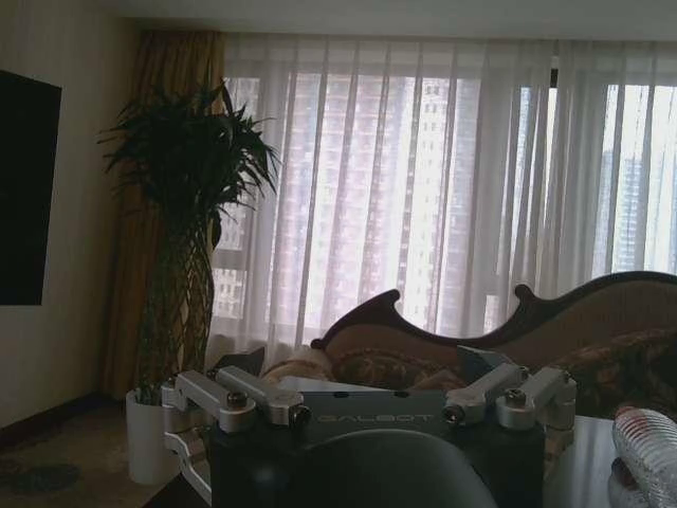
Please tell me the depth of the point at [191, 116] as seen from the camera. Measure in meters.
1.65
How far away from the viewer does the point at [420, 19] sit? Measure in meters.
2.08
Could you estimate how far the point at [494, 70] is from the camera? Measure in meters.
2.34
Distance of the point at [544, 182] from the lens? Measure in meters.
2.30
